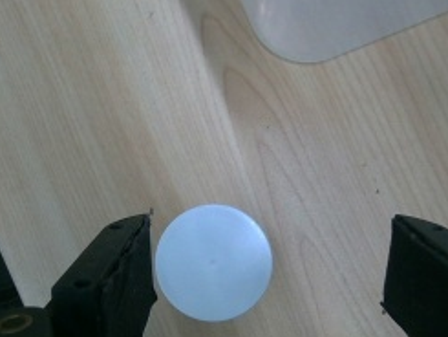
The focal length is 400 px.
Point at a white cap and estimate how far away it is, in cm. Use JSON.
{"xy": [213, 255], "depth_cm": 13.5}
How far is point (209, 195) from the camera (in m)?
0.189
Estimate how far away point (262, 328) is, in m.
0.189
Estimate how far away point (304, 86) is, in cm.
19.2
